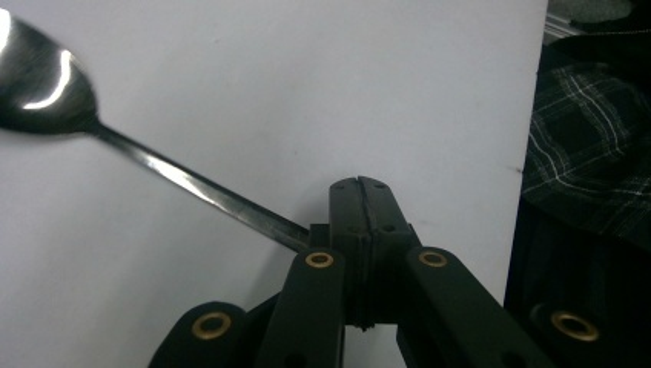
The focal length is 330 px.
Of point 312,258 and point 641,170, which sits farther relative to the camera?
point 641,170

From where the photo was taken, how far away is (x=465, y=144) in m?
0.13

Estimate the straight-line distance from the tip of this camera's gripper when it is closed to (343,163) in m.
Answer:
0.02

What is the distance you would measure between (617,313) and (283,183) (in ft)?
0.60

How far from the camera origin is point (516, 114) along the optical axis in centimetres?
13.8

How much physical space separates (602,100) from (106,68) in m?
0.31

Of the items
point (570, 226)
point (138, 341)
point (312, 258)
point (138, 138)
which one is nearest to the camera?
point (312, 258)

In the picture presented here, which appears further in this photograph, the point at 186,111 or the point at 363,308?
the point at 186,111

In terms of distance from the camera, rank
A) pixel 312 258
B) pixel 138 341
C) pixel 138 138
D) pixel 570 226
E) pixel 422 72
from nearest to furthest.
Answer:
pixel 312 258 < pixel 138 341 < pixel 138 138 < pixel 422 72 < pixel 570 226

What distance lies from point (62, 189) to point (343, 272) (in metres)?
0.10

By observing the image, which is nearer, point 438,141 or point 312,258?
point 312,258

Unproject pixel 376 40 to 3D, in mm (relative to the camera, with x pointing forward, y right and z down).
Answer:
(143, 22, -62)

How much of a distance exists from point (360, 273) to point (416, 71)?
0.319 feet

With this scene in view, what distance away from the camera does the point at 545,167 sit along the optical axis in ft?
0.74

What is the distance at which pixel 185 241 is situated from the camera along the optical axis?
106 millimetres

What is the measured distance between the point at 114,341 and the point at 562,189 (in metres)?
0.25

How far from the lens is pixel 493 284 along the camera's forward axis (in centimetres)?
11.2

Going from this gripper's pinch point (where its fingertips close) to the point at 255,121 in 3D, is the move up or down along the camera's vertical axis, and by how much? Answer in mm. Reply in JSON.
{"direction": "up", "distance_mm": 30}

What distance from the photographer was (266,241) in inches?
4.27

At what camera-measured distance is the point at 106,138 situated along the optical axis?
114 millimetres

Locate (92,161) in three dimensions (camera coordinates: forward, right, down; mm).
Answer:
(111, -78, -7)

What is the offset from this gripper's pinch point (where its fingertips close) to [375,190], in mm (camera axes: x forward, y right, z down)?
(-19, 4, -5)

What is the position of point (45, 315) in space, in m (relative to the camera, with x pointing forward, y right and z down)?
(0.094, -0.080, 0.037)

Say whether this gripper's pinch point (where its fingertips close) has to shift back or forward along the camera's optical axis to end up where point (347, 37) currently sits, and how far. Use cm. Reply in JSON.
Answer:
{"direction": "forward", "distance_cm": 2.8}

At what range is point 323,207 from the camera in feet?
0.38

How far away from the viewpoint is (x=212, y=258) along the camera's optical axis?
0.344 ft

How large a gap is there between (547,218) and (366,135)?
15.2cm
